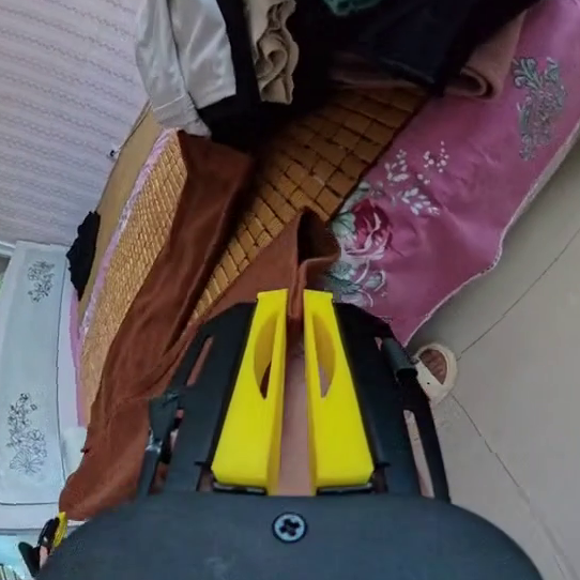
Prompt: What distance separates the surface at (44, 235) from the camera? No need to be exact.
Response: about 184 centimeters

Prompt: what is distance of the surface at (440, 330) to the camera
No need to be exact.
Response: about 69 centimeters

Prompt: Along the viewing direction, how far away is the surface at (265, 89)? No need to be exact.
Response: about 34 centimeters

Prompt: how far is the surface at (440, 330) from the surface at (479, 66) in real life
No need to be exact.
Response: about 62 centimeters

Prompt: What's the camera's distance to the surface at (181, 295)? No need to be exact.
Response: about 53 centimeters

Prompt: Please identify which of the surface at (507, 250) and the surface at (479, 66) is nearest the camera.
Response: the surface at (479, 66)

Prompt: At what distance from the camera does the surface at (432, 214) appear? No need to be exact.
Response: about 28 centimeters

Prompt: I want to know how far the surface at (44, 235) is from the surface at (432, 214). No need to be exact.
Response: about 259 centimeters

